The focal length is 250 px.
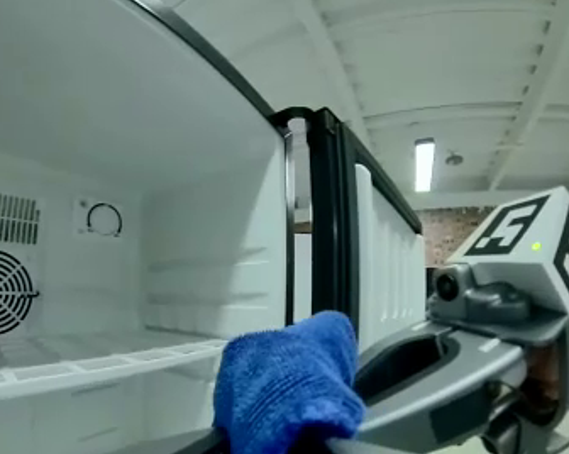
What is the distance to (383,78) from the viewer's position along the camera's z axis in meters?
2.183

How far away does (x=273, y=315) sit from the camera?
208 mm

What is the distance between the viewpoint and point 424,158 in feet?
8.672

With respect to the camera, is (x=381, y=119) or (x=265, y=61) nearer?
(x=265, y=61)

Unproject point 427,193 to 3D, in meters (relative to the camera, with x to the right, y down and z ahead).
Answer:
(2.044, -0.542, 3.636)

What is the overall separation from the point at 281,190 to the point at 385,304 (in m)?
0.193

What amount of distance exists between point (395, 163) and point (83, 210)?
364.2cm

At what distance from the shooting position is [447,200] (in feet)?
11.454

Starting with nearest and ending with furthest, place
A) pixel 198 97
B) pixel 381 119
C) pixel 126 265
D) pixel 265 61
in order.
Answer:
pixel 198 97 < pixel 126 265 < pixel 265 61 < pixel 381 119

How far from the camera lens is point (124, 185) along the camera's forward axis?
291 millimetres

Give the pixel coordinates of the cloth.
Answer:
(275, 415)

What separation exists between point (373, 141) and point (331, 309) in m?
3.150

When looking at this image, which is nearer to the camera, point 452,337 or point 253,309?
point 452,337

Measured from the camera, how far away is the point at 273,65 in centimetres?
206.5

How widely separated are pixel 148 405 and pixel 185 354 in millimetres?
200

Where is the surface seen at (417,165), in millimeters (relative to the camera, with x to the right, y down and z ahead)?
(1439, -715, 2785)

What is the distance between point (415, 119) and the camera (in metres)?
2.569

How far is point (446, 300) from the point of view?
151 millimetres
